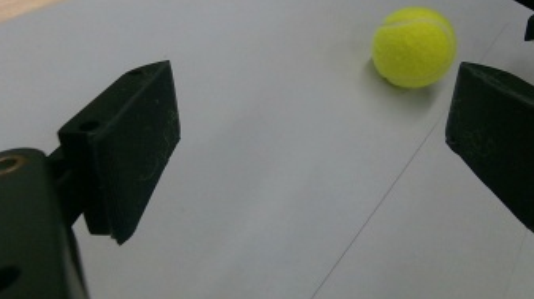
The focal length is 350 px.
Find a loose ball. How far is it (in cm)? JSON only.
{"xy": [414, 45], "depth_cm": 26.0}
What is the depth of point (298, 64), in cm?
29.8
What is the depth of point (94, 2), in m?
0.29
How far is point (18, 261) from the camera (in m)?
0.05
